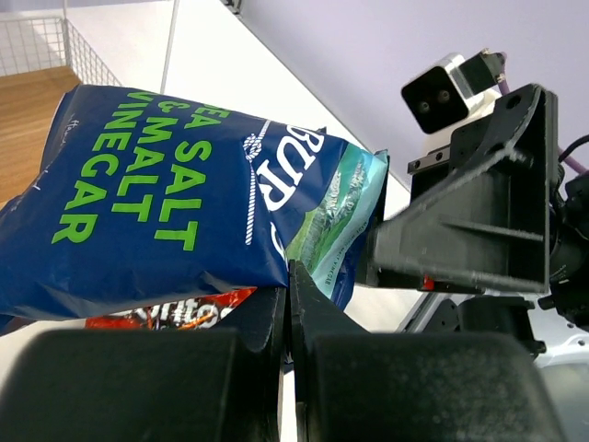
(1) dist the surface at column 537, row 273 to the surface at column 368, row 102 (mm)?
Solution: Around 631 mm, point to point.
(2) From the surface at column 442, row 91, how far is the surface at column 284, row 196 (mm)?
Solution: The distance is about 174 mm.
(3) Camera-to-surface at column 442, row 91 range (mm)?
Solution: 243 mm.
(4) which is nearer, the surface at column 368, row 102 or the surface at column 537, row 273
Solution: The surface at column 537, row 273 is closer.
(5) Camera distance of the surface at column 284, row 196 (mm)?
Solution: Looks like 128 mm.
